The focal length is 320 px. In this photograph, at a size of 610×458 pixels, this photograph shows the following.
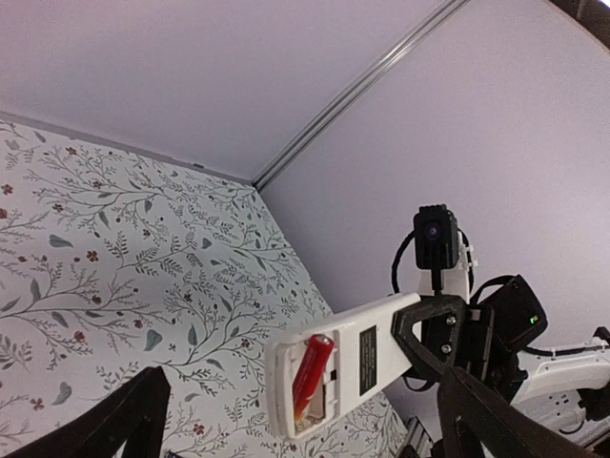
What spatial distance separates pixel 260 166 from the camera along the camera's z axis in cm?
86.7

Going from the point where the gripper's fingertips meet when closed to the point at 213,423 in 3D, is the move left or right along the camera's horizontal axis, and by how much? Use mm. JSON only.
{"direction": "left", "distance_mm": 101}

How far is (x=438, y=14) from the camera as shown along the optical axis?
679 millimetres

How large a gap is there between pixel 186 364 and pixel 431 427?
607 millimetres

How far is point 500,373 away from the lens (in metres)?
0.274

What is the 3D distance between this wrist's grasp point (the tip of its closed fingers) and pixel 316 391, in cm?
5.3

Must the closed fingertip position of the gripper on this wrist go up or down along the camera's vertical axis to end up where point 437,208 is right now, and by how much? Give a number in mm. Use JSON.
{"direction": "up", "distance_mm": 66}

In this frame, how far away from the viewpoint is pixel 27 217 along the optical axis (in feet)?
0.941

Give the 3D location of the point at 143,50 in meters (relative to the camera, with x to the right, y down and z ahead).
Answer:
(-0.253, -0.277, 0.426)

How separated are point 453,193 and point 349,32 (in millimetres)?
423

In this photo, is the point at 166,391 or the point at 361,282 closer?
the point at 166,391

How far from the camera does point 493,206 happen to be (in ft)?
2.031

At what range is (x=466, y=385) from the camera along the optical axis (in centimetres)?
7.8

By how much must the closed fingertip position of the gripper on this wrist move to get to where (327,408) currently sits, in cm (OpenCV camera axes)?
(1.2, 3.5, 4.6)

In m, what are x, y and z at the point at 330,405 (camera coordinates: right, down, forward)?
(0.013, 0.087, 0.139)

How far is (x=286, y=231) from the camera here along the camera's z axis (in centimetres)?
86.8

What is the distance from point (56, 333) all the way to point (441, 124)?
794mm

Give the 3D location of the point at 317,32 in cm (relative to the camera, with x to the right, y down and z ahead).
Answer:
(3.2, -39.1, 58.8)

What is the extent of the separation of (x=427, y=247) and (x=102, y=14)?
50.8 cm

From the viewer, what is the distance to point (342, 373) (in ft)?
0.471

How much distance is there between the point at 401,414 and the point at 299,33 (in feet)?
2.827

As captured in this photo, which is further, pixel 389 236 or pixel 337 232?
pixel 337 232

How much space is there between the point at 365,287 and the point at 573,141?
1.959 feet

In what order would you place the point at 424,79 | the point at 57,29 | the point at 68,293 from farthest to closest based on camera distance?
1. the point at 424,79
2. the point at 57,29
3. the point at 68,293

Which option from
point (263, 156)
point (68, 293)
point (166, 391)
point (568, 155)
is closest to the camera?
point (166, 391)

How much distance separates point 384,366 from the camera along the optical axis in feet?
0.567

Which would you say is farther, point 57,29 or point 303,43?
point 303,43
